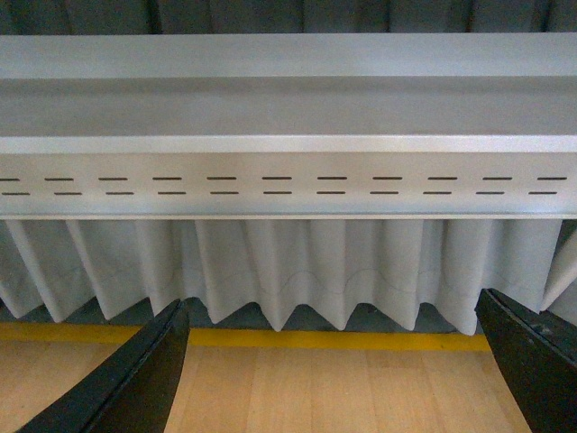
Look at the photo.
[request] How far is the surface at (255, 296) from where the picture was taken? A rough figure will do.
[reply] 33 inches
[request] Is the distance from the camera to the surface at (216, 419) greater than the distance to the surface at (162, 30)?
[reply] Yes
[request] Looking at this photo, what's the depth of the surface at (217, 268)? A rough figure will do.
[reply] 30 inches
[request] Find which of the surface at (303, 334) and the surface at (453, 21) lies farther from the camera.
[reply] The surface at (303, 334)
